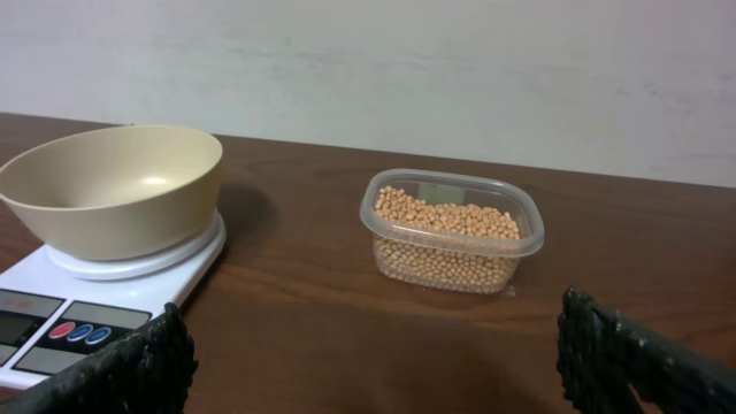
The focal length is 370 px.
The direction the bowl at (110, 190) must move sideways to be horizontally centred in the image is right.
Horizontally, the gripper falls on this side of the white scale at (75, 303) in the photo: right
